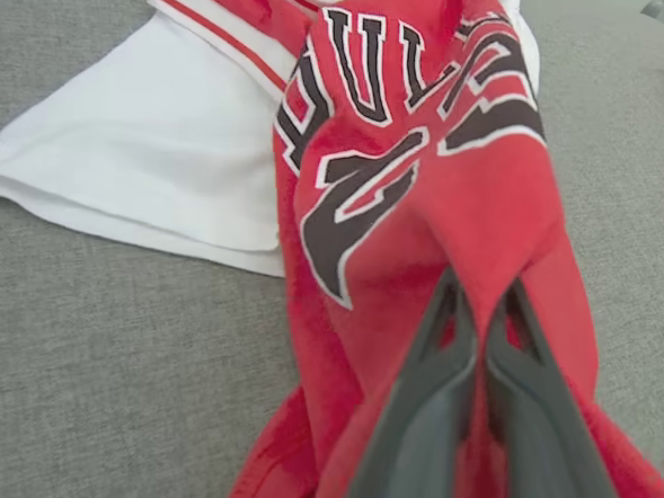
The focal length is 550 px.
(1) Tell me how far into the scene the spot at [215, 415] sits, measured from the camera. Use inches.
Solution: roughly 7.1 in
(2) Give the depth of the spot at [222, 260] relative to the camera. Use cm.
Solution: roughly 20.7 cm
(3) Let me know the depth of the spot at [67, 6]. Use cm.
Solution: roughly 26.0 cm
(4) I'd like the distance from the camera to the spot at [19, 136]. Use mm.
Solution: roughly 209 mm
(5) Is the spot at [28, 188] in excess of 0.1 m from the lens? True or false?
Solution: true
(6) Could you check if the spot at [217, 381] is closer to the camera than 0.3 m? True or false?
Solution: true
